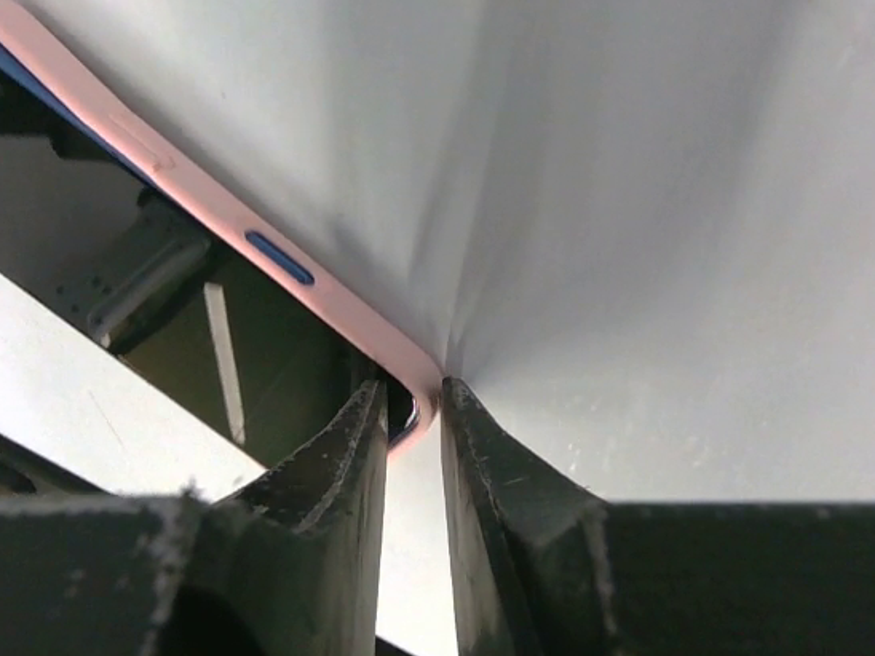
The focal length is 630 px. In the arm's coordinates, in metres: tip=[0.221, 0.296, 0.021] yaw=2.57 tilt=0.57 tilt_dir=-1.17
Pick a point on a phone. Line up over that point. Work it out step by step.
Phone: at (98, 216)
Where the gripper would land: (414, 390)
Offset right in the picture ≈ -0.086 m
Offset up in the picture ≈ 0.032 m
Picture right, in the arm's axes = (cos(yaw), sin(yaw)) = (cos(2.57), sin(2.57)) = (-0.841, 0.541)
Picture up, in the arm's axes = (-sin(yaw), cos(yaw)) = (-0.541, -0.841)
Move = offset right × picture right + offset up × picture up = -0.086 × (-0.841, 0.541) + 0.032 × (-0.541, -0.841) = (0.055, -0.073) m
Target = tip + move = (0.221, 0.296) + (0.055, -0.073) = (0.276, 0.223) m
Distance to move = √(0.055² + (-0.073)²) = 0.091 m
Lined up before the move (within 0.02 m)? 0.091 ≥ 0.02, so no
